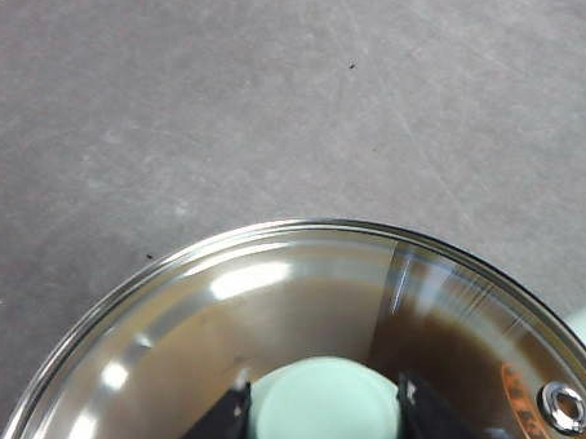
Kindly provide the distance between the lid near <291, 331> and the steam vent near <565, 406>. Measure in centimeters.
Approx. 7.6 cm.
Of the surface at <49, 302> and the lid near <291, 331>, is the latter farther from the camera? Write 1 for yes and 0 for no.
0
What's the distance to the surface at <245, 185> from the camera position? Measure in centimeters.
Approx. 40.0 cm.
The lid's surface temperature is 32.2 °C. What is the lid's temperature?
32.2 °C
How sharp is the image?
Slightly soft and grainy
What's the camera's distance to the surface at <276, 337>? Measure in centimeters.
Approx. 16.9 cm.
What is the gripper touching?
The pale green knob
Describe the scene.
A round, shiny lid with a metal rim and a pale green knob fills the lower part of the view, with dark gripper fingers on either side of the knob. A small metal ring and an orange marking are near the lid's right side. Behind it is a plain grey surface with a few dark specks.
